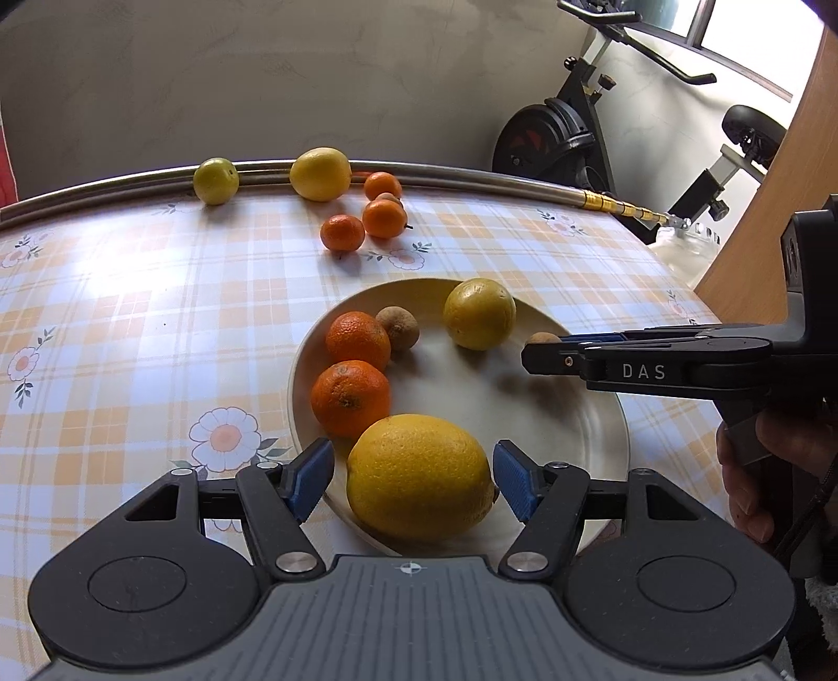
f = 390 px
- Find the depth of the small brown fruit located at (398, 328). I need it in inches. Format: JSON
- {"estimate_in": 9.2}
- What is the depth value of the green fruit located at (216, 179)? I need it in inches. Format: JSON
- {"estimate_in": 12.3}
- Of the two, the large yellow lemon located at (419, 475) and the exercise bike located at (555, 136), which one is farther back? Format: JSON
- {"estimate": "exercise bike"}
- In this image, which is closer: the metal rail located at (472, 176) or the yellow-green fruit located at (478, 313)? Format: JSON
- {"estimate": "yellow-green fruit"}
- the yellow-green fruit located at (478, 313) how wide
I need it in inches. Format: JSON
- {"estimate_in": 1.8}
